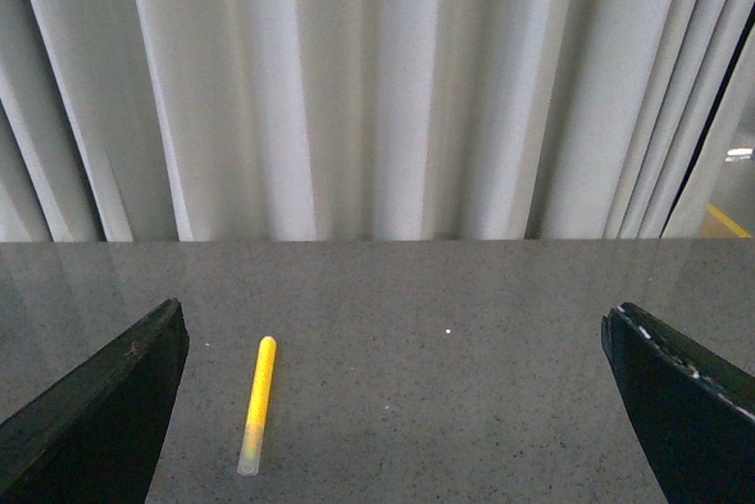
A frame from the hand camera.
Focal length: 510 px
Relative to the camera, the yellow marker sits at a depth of 43.4 cm.
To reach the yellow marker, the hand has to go left.
